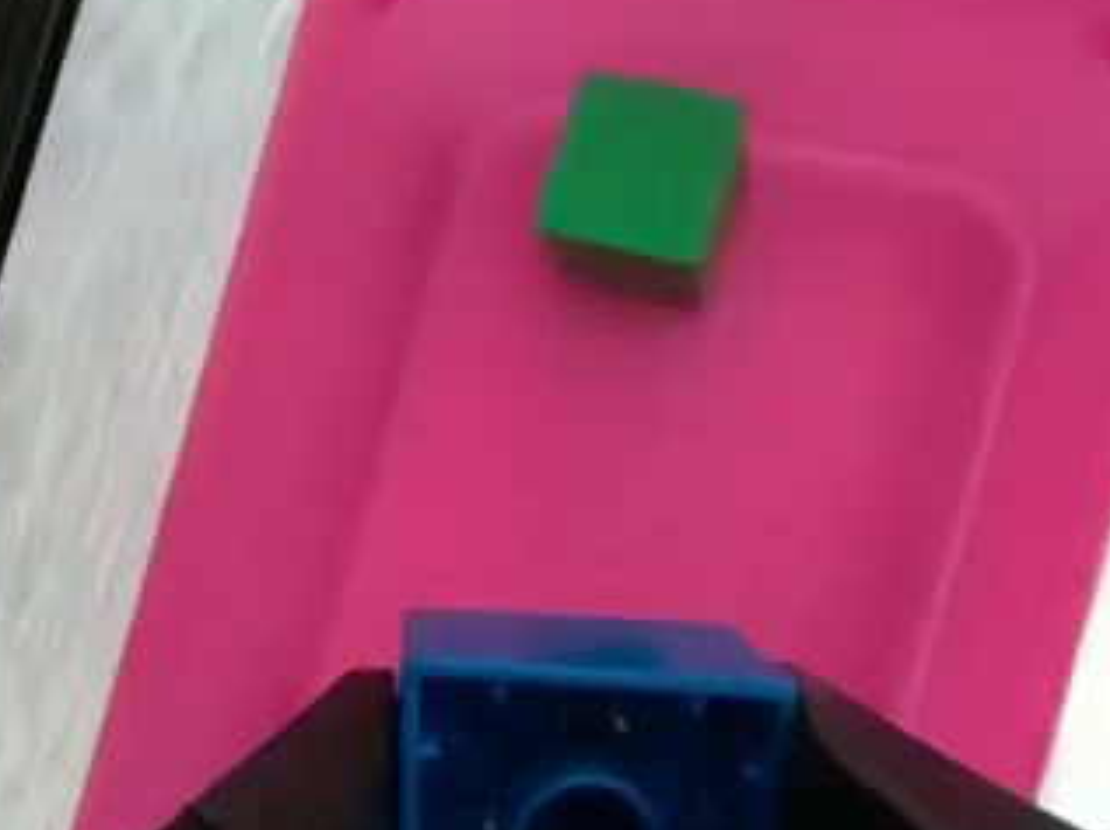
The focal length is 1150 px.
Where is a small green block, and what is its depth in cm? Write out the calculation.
Position in the image: (639, 194)
Edge pixels: (611, 282), (673, 85)
Size in pixels = √((673 - 611)² + (282 - 85)²) = 207 px
Physical size ≈ 3.5 cm
Depth = focal length × physical size / size in pixels = 1150 × 3.5 / 207 = 19.4 cm
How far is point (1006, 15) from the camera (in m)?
0.16
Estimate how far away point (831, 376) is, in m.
0.22
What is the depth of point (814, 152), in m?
0.21
